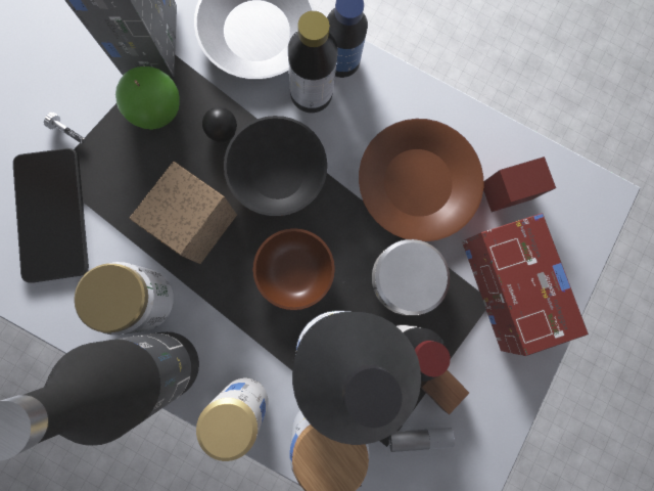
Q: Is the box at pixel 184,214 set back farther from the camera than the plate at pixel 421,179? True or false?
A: False
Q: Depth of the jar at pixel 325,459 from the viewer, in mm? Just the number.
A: 438
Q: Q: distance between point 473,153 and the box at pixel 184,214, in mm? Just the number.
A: 343
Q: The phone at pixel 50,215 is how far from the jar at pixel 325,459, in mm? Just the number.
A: 408
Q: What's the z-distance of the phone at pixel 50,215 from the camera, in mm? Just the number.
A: 555
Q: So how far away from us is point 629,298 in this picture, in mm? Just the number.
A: 1362
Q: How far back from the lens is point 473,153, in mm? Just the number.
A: 579
